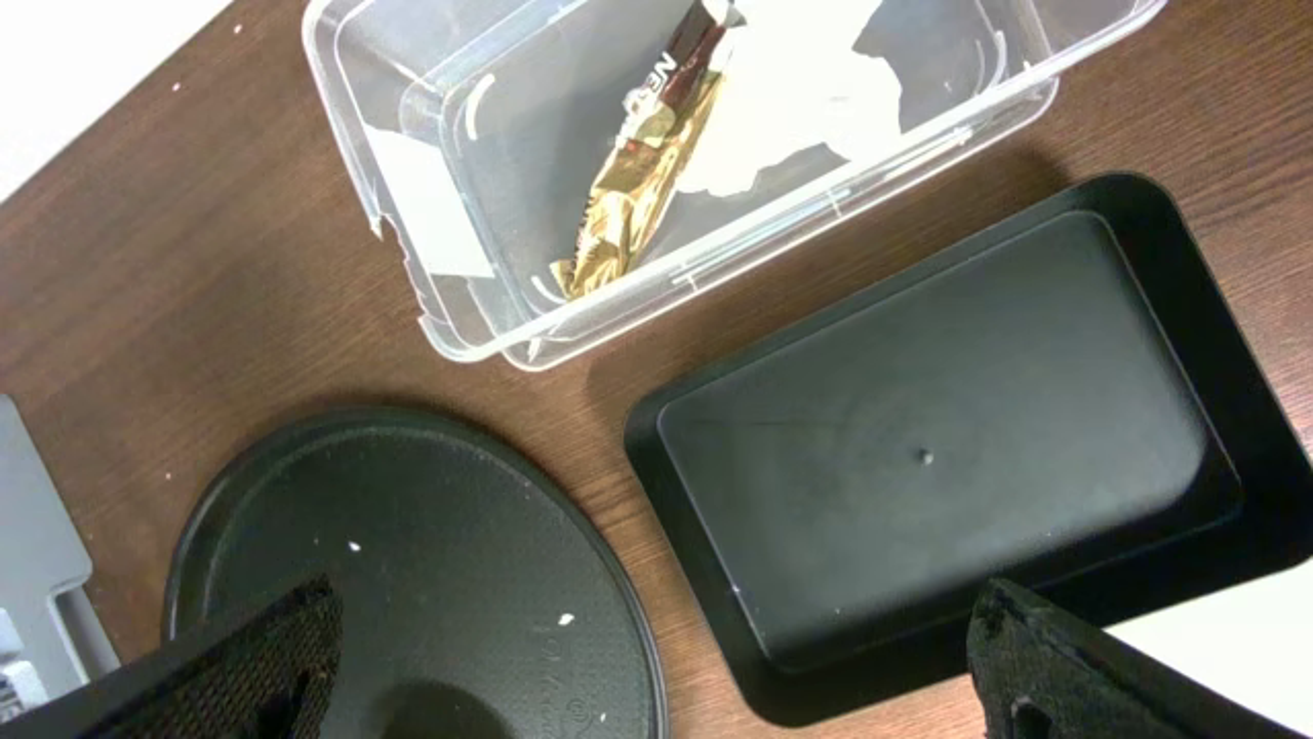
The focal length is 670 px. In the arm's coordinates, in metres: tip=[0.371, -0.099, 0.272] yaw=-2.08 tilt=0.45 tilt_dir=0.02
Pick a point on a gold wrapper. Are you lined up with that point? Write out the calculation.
Gold wrapper: pixel (630, 196)
Spot straight below the gripper: (773, 412)
Gap right in the image ≈ -0.070 m
Gap up in the image ≈ 0.111 m
Image right, in the arm's axes = (cos(yaw), sin(yaw)) = (cos(-2.08), sin(-2.08)) = (-0.487, -0.873)
Image up, in the arm's axes = (-sin(yaw), cos(yaw)) = (0.873, -0.487)
Move = gap right · image right + gap up · image up = -0.070 · (-0.487, -0.873) + 0.111 · (0.873, -0.487) = (0.131, 0.007) m
Target = tip + move = (0.371, -0.099) + (0.131, 0.007) = (0.502, -0.092) m
Distance to move = √(0.131² + 0.007²) = 0.131 m
Lined up (within 0.02 m)? 0.131 ≥ 0.02, so no
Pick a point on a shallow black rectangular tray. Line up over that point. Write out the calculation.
Shallow black rectangular tray: pixel (1010, 421)
Spot straight below the gripper: (773, 412)
Gap right in the image ≈ 0.118 m
Gap up in the image ≈ 0.000 m
Image right, in the arm's axes = (cos(yaw), sin(yaw)) = (cos(-2.08), sin(-2.08)) = (-0.487, -0.873)
Image up, in the arm's axes = (-sin(yaw), cos(yaw)) = (0.873, -0.487)
Move = gap right · image right + gap up · image up = 0.118 · (-0.487, -0.873) + 0.000 · (0.873, -0.487) = (-0.057, -0.103) m
Target = tip + move = (0.371, -0.099) + (-0.057, -0.103) = (0.314, -0.202) m
Distance to move = √((-0.057)² + (-0.103)²) = 0.118 m
Lined up to begin with (within 0.02 m)? 0.118 ≥ 0.02, so no
